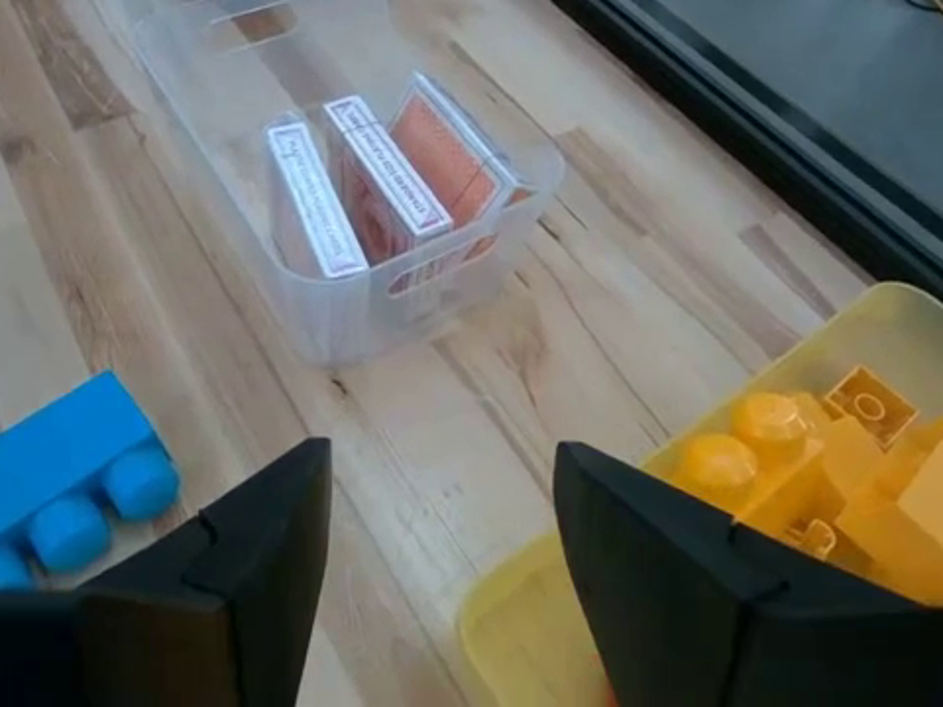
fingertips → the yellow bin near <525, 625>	183 mm
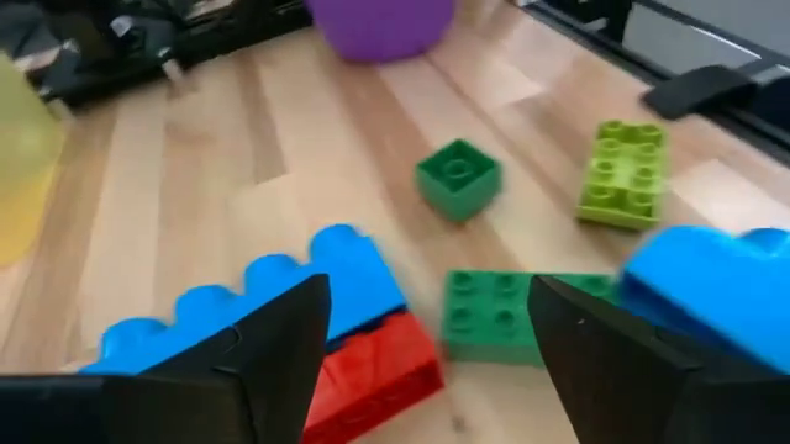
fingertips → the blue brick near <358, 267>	54 mm
